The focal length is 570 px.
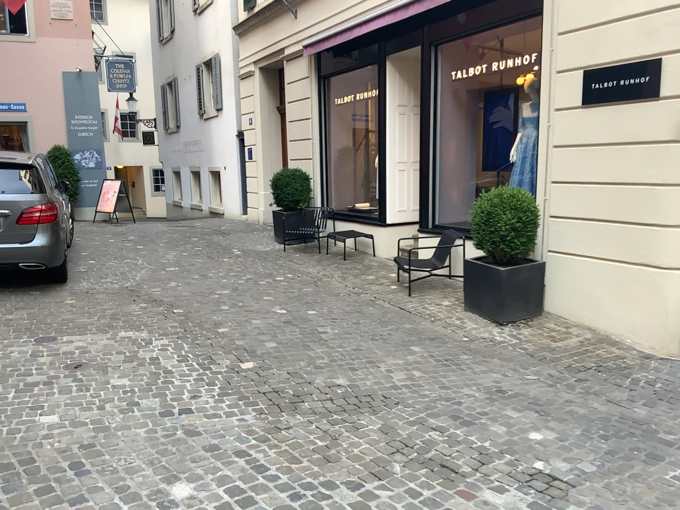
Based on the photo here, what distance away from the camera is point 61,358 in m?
4.30

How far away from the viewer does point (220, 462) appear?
2895 millimetres

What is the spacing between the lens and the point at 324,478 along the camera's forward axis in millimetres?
2797

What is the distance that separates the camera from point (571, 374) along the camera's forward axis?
4816mm

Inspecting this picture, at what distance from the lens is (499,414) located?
3.81m

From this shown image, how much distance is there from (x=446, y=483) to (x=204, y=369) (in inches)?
83.0

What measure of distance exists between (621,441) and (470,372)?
4.38 feet

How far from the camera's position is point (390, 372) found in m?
4.51

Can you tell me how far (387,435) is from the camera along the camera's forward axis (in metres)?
3.35

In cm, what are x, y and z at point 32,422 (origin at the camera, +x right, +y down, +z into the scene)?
(-170, 94, 319)

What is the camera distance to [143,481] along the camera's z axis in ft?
8.79

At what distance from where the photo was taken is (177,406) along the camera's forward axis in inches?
140

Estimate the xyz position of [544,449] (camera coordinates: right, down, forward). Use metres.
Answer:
(1.23, 1.14, 3.33)

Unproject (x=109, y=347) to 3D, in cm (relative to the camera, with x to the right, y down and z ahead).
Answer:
(-183, 75, 462)
